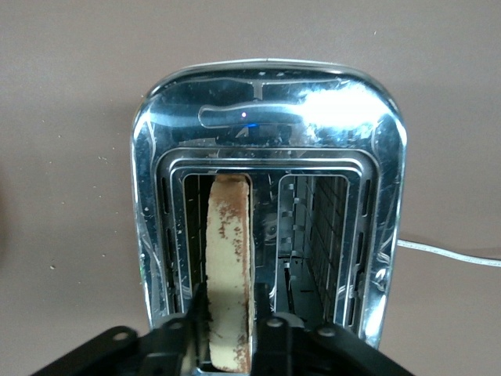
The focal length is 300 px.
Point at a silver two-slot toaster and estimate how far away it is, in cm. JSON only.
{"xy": [311, 131], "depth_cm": 15.1}
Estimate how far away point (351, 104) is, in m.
0.149
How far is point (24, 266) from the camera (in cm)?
39.4
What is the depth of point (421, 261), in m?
0.373
